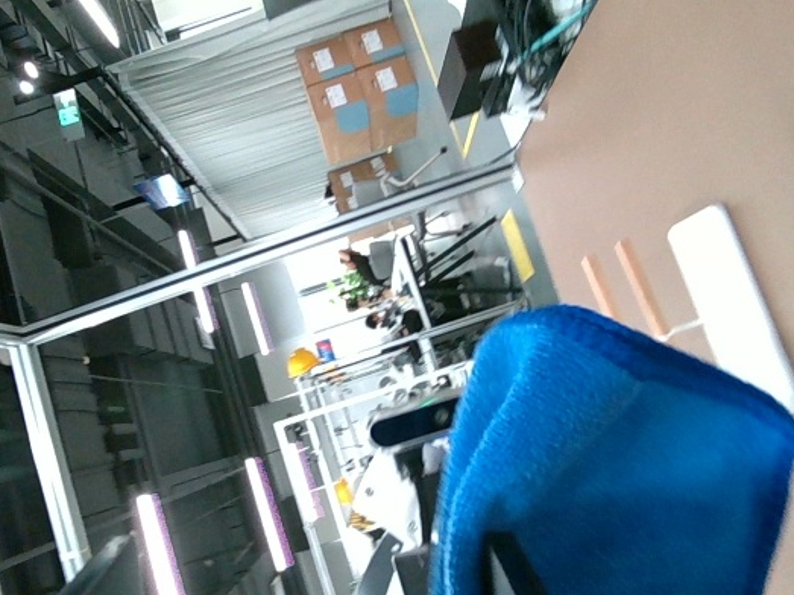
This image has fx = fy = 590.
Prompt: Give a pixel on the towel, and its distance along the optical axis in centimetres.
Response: <618, 481>, 14 centimeters

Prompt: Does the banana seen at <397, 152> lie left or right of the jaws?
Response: I can't see the banana here.

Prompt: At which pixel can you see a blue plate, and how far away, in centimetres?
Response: There isn't a blue plate in this view.

